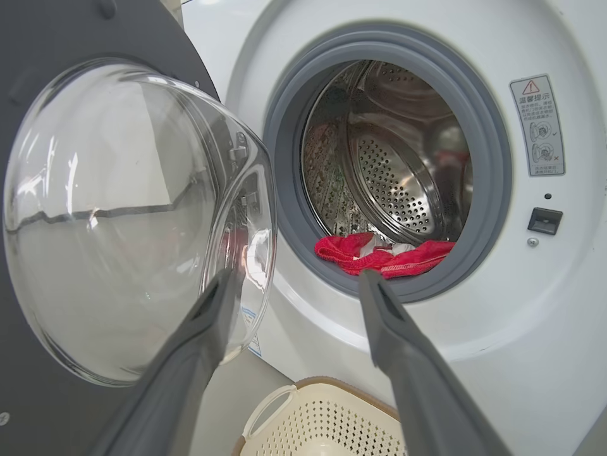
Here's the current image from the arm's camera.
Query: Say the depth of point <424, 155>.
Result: 0.713 metres, roughly.
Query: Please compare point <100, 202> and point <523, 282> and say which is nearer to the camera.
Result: Looks like point <100, 202>.
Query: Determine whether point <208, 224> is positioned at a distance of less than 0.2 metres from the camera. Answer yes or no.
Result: no
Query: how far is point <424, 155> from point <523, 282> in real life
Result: Roughly 0.454 metres.
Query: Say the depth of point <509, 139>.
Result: Close to 0.288 metres.
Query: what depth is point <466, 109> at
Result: 0.298 metres from the camera.
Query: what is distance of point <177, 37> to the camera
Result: I'd say 0.360 metres.
